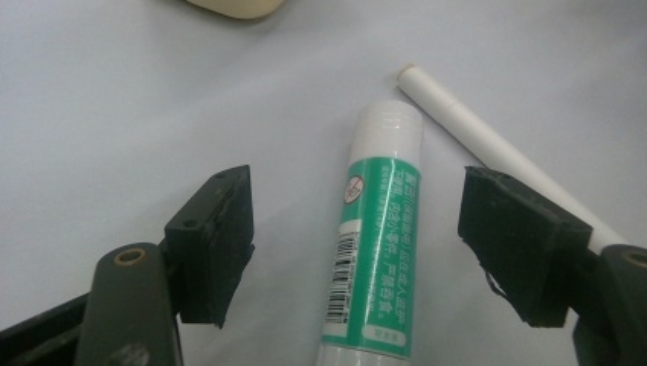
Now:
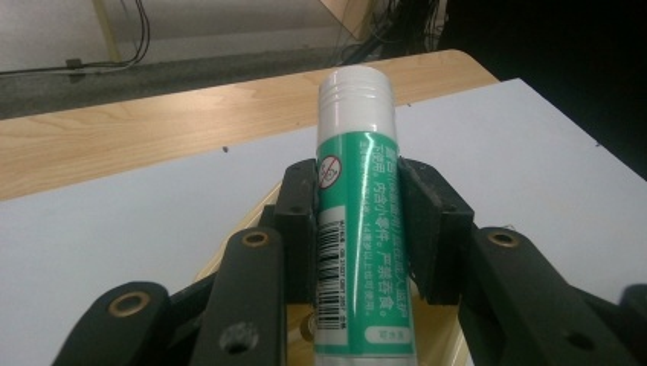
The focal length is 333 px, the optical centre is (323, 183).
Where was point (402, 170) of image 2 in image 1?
on the gripper
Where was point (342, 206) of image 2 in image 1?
moved
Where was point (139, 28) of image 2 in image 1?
out of view
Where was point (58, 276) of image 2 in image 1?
out of view
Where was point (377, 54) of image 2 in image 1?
out of view
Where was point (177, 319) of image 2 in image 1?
on the gripper
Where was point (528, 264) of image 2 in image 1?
on the gripper
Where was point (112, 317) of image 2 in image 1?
on the gripper
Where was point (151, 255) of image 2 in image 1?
out of view
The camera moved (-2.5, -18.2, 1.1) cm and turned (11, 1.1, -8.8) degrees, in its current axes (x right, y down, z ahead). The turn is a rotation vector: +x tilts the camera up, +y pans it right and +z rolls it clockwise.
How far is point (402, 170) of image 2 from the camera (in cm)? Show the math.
Match in image 1: it moves with the camera, so can't triangulate
Depth by eye ≈ 9.6 cm
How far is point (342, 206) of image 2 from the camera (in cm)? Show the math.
Match in image 1: it moved, so can't triangulate
Depth by eye ≈ 8.9 cm
